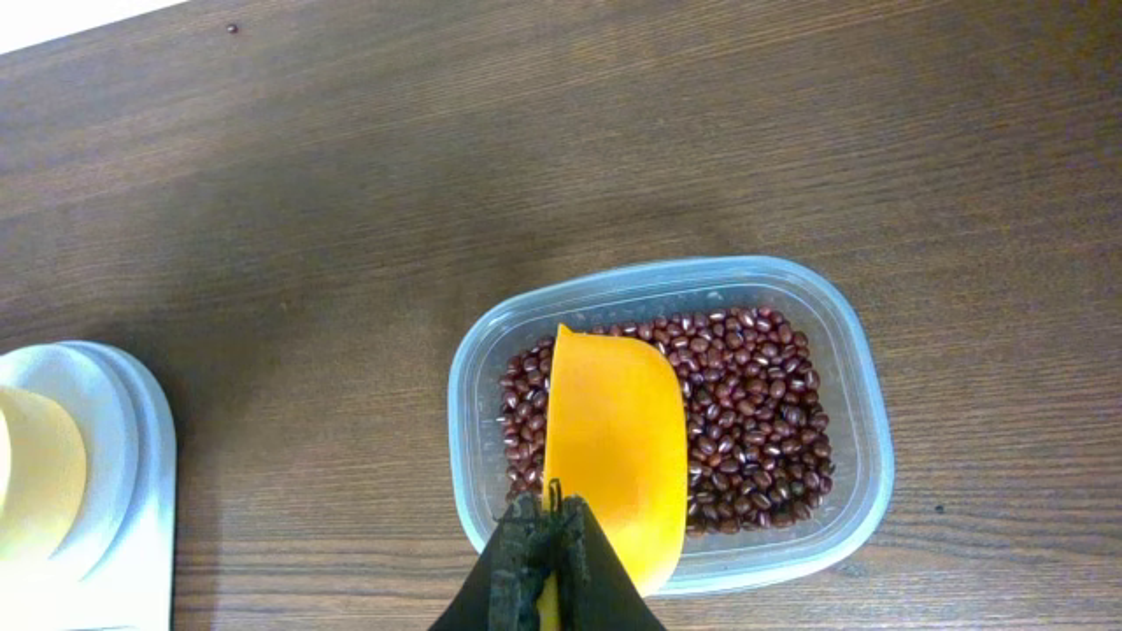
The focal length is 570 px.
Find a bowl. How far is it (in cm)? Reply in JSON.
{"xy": [758, 558], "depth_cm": 20.3}
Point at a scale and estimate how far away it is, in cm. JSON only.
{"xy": [99, 588], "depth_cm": 30.2}
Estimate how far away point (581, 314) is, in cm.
24.2
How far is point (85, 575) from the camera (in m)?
0.30
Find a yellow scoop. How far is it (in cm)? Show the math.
Position in the image: (617, 418)
Opposite edges: (546, 458), (686, 465)
Span in pixels = sqrt((686 - 546)^2 + (465 - 458)^2) = 140 px
Real span: about 2.9 cm
Distance = focal length * real span / span in pixels = 570 * 2.9 / 140 = 11.8 cm
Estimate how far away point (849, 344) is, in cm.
20.4
